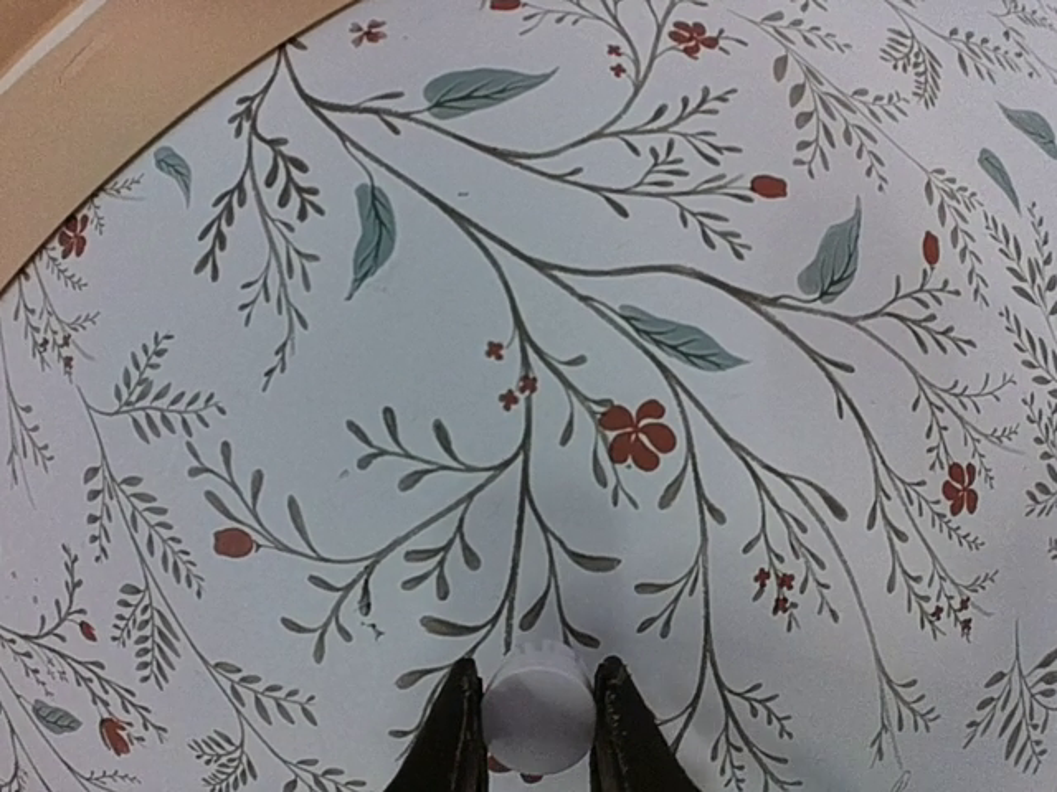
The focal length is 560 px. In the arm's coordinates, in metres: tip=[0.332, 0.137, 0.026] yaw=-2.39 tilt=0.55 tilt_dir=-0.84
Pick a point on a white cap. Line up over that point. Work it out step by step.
White cap: at (537, 708)
Going straight down, the gripper lands at: (538, 680)
Offset right in the picture ~ 0.000 m
Offset up in the picture ~ 0.000 m
Picture right, in the arm's axes = (cos(yaw), sin(yaw)) = (cos(-2.39), sin(-2.39)) = (-0.731, -0.683)
Picture up, in the arm's axes = (-sin(yaw), cos(yaw)) = (0.683, -0.731)
Move = offset right * picture right + offset up * picture up = 0.000 * (-0.731, -0.683) + 0.000 * (0.683, -0.731) = (0.000, 0.000) m
New position = tip + move = (0.332, 0.137) + (0.000, 0.000) = (0.332, 0.137) m
Length of the move = sqrt(0.000**2 + 0.000**2) = 0.000 m
Lined up before moving (within 0.02 m)? 0.000 < 0.02, so yes
